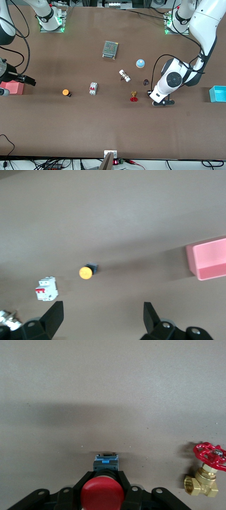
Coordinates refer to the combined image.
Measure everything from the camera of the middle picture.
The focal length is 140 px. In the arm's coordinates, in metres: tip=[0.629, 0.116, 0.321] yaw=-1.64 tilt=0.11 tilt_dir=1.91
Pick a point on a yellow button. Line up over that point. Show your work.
Yellow button: at (86, 273)
Going straight down, the gripper lands at: (119, 257)
Error right in the image ≈ -0.099 m
Error up in the image ≈ -0.036 m
Image right, in the arm's axes = (cos(yaw), sin(yaw)) = (cos(-1.64), sin(-1.64)) = (-0.069, -0.998)
Image up, in the arm's axes = (-sin(yaw), cos(yaw)) = (0.998, -0.069)
Move = error right × image right + error up × image up = -0.099 × (-0.069, -0.998) + (-0.036) × (0.998, -0.069) = (-0.029, 0.101) m
New position = tip + move = (0.629, 0.116) + (-0.029, 0.101) = (0.600, 0.217) m
Distance to move = √((-0.029)² + 0.101²) = 0.105 m
Lined up already (within 0.02 m)? 0.105 ≥ 0.02, so no
